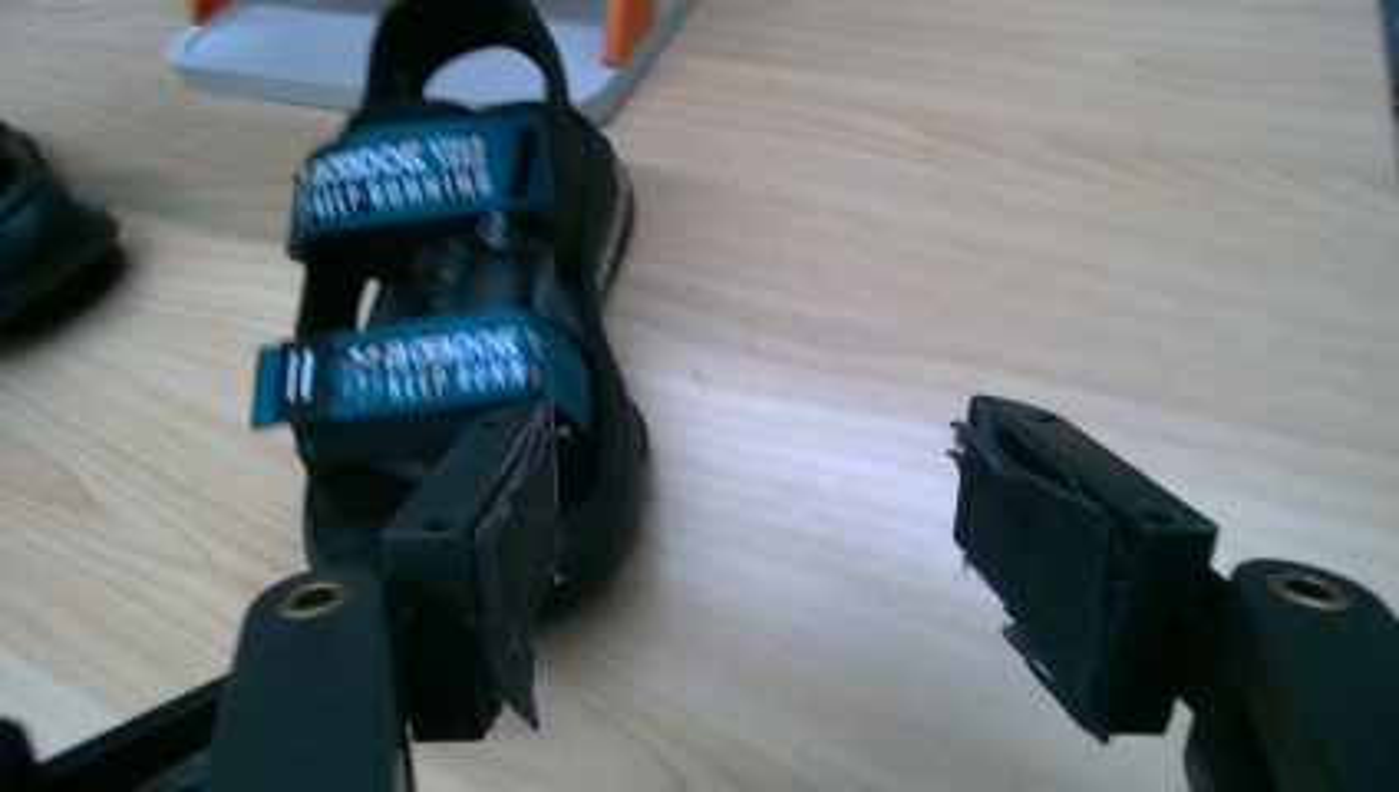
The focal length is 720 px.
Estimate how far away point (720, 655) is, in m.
0.17
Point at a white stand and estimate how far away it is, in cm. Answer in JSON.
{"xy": [278, 51], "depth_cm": 33.9}
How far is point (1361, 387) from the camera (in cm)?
18.6
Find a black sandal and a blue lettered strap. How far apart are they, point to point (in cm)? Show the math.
Black sandal: at (463, 206), depth ≈ 15.0 cm
Blue lettered strap: at (460, 361), depth ≈ 14.5 cm
Gap in the image plane ≈ 3.3 cm
Depth gap = 15.0 − 14.5 = 0.5 cm
Total distance = √(gap in the image plane² + depth gap²) = √(3.3² + 0.5²) = 3.3 cm
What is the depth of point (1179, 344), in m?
0.20
